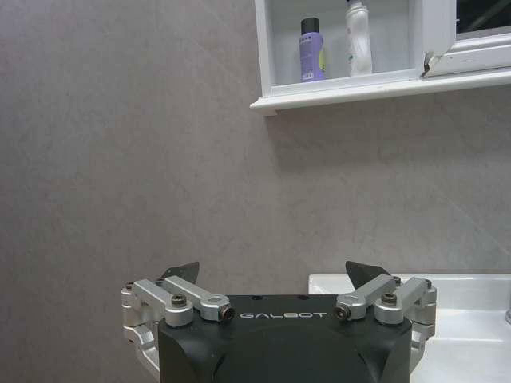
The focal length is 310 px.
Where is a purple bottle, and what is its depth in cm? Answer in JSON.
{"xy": [311, 49], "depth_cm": 58.1}
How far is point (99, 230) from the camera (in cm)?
82.1
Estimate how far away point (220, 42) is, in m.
0.685
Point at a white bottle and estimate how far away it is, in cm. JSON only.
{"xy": [358, 37], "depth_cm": 55.2}
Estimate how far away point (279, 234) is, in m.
0.723
